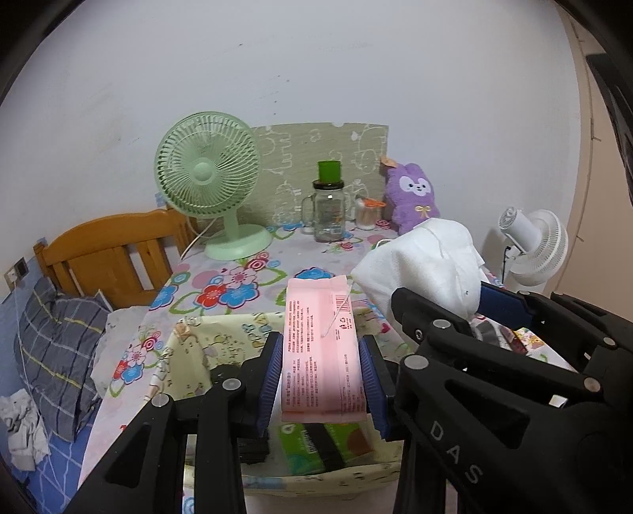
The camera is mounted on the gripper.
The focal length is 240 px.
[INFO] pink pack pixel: x=320, y=348
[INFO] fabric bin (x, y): x=190, y=339
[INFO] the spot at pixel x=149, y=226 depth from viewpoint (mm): 592
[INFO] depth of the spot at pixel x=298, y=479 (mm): 102
